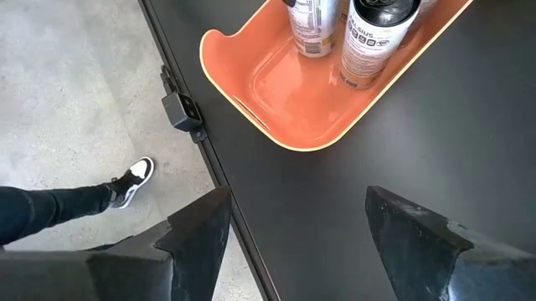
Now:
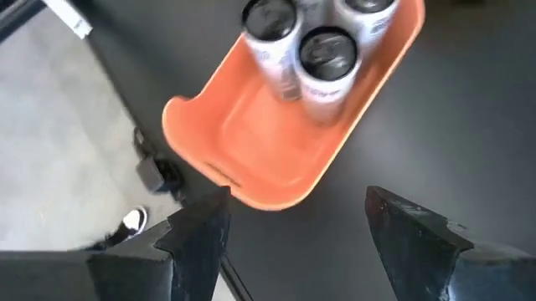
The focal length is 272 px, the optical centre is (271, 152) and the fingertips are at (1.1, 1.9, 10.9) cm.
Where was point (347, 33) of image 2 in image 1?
out of view
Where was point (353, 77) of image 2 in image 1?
[404, 30]
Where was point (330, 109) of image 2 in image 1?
[372, 65]
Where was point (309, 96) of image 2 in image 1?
[353, 44]
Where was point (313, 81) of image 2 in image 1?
[366, 23]
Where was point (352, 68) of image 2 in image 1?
[409, 16]
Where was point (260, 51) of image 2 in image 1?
out of view
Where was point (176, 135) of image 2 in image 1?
[209, 67]
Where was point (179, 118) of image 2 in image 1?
[215, 51]
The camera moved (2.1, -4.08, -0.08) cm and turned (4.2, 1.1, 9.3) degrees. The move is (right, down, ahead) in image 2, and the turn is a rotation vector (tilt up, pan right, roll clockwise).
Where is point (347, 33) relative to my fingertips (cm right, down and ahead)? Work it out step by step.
Same point in image 1: out of view, so can't triangulate
Estimated depth: about 23.3 cm
Right of the camera = (x - centre x) * depth / focal length = (347 - 271) * 23.3 / 272 = 6.5 cm
Down from the camera = (y - centre y) * depth / focal length = (33 - 152) * 23.3 / 272 = -10.2 cm
From the fingertips = (right, down, depth) - fingertips = (6.5, -10.2, 23.3) - (1.1, 1.9, 10.9) = (5.4, -12.1, 12.4) cm
If I closed now, would that point be between the fingertips? no
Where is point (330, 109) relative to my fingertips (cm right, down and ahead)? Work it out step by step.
Same point in image 1: (372, 65)
Lens distortion: small
With the camera's turn undone = (372, 65) rotated by (-4.2, -1.1, -9.3) degrees = (351, 73)
Shift in y = 73 - 109 = -36 px
Pixels from centre = 73 - 152 = -79 px
Depth = (focal length * move down - pixels from centre * move ahead) / shift = (272 * (-4.08) - (-79) * (-0.08)) / (-36) = (-1109.76 - 6.32) / (-36) = -1116.08 / (-36) = 31.0 cm
Right of the camera = (x - centre x) * depth / focal length = (330 - 271) * 31.0 / 272 = 6.7 cm
Down from the camera = (y - centre y) * depth / focal length = (109 - 152) * 31.0 / 272 = -4.9 cm
From the fingertips = (right, down, depth) - fingertips = (6.7, -4.9, 31.0) - (1.1, 1.9, 10.9) = (5.6, -6.8, 20.1) cm
If I closed now, would that point be between the fingertips? no
